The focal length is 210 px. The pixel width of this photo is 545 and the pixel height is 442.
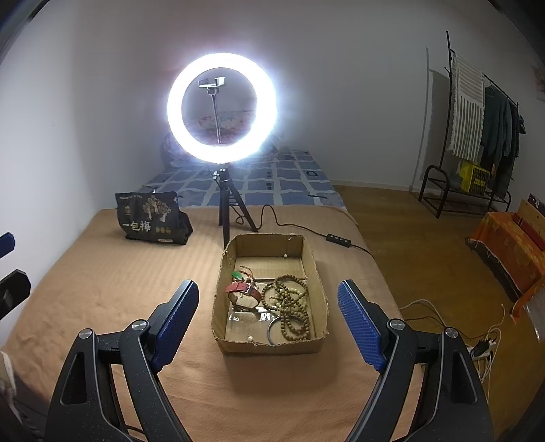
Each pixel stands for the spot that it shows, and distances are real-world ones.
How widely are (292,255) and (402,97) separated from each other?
184.9cm

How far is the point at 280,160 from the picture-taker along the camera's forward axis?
131.3 centimetres

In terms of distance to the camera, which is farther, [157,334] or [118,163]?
[118,163]

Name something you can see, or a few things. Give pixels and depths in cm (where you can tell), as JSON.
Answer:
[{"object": "red strap watch", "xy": [244, 289], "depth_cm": 34.1}, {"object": "small tripod", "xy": [224, 184], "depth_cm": 50.2}, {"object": "black snack bag", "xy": [150, 219], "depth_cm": 52.3}, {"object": "green pendant", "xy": [236, 274], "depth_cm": 43.1}, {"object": "metal bangle", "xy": [274, 329]}, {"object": "shallow cardboard box", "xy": [312, 269], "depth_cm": 39.8}]

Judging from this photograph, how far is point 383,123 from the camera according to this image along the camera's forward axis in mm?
1473

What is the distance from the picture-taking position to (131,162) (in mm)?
886

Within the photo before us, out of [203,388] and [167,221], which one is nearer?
[203,388]

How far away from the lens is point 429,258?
954 mm

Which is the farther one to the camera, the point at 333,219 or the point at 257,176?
the point at 257,176

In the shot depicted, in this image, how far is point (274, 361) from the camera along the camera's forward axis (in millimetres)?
284

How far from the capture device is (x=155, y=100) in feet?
3.254

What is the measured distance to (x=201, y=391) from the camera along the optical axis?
23.1 cm

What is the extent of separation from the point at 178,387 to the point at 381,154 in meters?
2.036

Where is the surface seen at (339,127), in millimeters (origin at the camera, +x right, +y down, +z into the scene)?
(597, -823, 1535)

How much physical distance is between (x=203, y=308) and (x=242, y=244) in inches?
6.86

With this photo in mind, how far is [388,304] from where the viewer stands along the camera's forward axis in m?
0.370

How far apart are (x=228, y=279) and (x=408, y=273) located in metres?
0.936

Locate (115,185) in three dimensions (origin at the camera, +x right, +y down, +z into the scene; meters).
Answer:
(-0.713, -0.189, 0.782)
